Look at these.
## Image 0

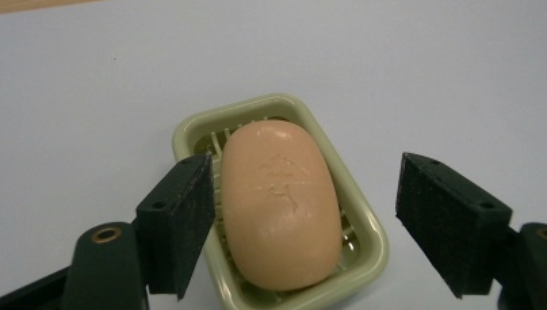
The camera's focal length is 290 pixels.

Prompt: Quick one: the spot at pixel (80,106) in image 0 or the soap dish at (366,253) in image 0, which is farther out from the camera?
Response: the spot at pixel (80,106) in image 0

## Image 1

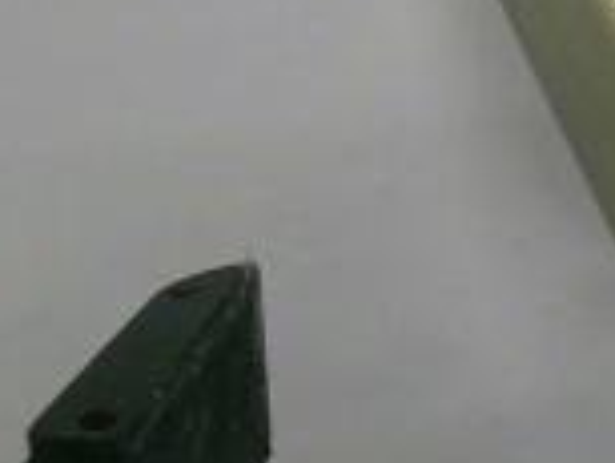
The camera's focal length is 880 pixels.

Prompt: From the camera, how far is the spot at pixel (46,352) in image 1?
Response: 15.5 cm

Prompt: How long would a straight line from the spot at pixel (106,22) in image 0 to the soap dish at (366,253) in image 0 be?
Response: 29.1 cm

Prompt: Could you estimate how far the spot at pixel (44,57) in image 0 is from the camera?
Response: 24.1 cm

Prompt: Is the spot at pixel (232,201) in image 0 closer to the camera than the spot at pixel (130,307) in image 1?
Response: yes

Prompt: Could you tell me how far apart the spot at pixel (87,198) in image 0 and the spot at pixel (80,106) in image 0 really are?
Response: 7.8 cm

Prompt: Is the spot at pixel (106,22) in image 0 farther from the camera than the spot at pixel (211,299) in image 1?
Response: yes

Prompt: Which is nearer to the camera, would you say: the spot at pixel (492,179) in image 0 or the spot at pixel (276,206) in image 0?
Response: the spot at pixel (276,206) in image 0

